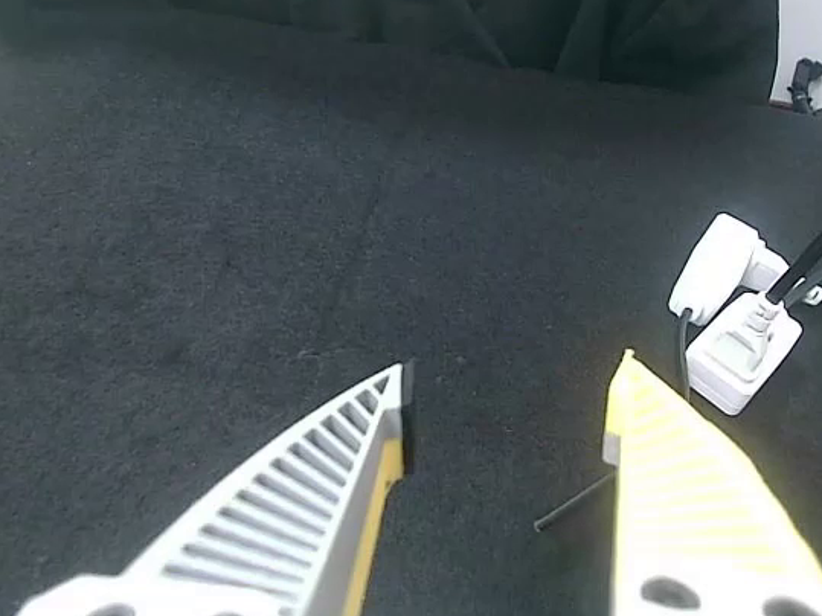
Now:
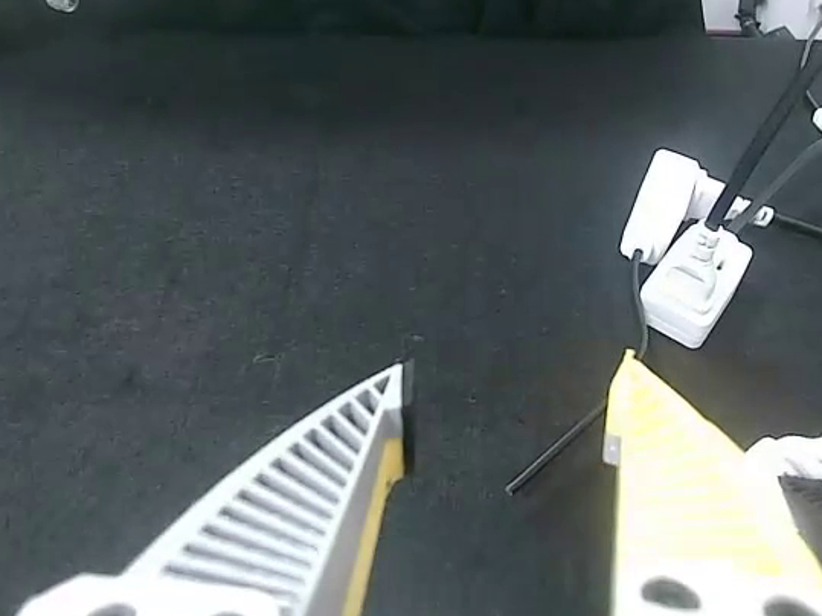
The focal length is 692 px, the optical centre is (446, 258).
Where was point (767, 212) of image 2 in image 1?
[819, 292]
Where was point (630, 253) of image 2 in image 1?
[679, 311]
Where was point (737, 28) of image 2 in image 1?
[788, 100]
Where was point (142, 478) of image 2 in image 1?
[178, 452]
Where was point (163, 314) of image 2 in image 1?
[217, 295]
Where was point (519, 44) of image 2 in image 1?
[589, 87]
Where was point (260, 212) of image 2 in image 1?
[320, 211]
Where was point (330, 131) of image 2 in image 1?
[396, 143]
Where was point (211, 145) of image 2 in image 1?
[281, 138]
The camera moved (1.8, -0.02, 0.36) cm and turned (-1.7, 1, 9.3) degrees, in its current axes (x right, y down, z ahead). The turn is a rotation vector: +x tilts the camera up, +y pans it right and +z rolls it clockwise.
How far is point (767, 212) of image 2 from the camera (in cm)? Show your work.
Match in image 1: (819, 292)
Lens distortion: small
With the camera's turn undone = (819, 292) rotated by (1.7, -1, -9.3) degrees = (803, 212)
Disparity in x = 803 - 767 = 36 px
Pixels from centre = 803 - 446 = 357 px
Depth = (focal length * move right - pixels from centre * move ahead) / disparity = (692 * 1.8 - 357 * 0.36) / 36 = (1245.6 - 128.52) / 36 = 1117.08 / 36 = 31.0 cm
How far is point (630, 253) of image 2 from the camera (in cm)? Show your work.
Match in image 1: (679, 311)
Lens distortion: small
With the camera's turn undone = (679, 311) rotated by (1.7, -1, -9.3) degrees = (669, 253)
Disparity in x = 669 - 630 = 39 px
Pixels from centre = 669 - 446 = 223 px
Depth = (focal length * move right - pixels from centre * move ahead) / disparity = (692 * 1.8 - 223 * 0.36) / 39 = (1245.6 - 80.28) / 39 = 1165.32 / 39 = 29.9 cm
